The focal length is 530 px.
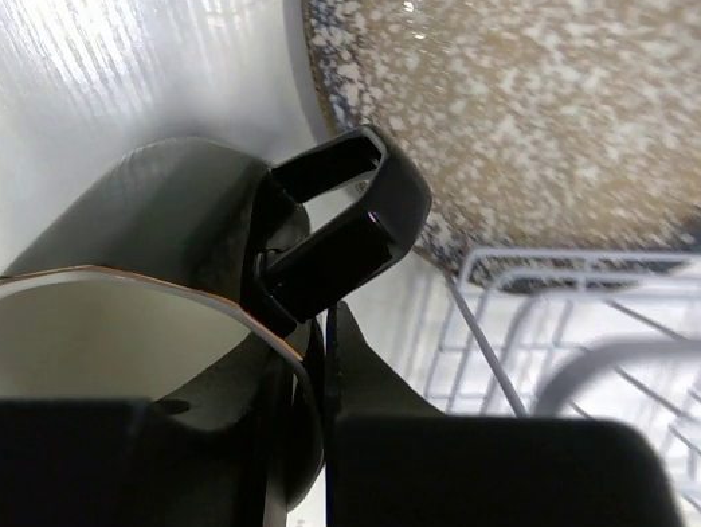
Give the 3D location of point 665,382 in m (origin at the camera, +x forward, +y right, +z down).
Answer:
(0.338, 0.199, 0.075)

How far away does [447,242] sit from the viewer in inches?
9.14

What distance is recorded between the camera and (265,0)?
0.600ft

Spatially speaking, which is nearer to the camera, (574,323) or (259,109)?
(259,109)

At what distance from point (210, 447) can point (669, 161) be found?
0.268 metres

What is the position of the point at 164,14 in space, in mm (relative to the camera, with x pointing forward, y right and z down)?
(178, -65, -87)

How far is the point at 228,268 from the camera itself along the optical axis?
103 millimetres

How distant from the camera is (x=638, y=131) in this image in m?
0.237

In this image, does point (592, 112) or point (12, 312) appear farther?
point (592, 112)

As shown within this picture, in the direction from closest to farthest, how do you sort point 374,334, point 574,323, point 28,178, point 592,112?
point 28,178, point 592,112, point 374,334, point 574,323

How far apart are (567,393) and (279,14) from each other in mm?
156

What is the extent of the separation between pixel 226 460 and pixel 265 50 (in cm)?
17.5

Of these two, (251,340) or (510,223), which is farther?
(510,223)

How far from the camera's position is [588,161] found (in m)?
0.239

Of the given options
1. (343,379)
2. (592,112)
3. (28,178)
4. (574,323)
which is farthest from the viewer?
(574,323)

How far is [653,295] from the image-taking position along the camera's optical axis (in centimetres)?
29.8

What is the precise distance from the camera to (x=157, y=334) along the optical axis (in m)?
0.143

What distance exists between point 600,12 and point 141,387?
8.52 inches

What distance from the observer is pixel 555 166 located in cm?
23.6

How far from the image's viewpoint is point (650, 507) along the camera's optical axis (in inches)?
1.26

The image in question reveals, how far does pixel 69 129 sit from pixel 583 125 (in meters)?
0.210

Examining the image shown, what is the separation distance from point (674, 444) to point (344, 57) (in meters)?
0.356

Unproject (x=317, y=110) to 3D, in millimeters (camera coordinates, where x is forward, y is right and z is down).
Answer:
(206, -13, -60)
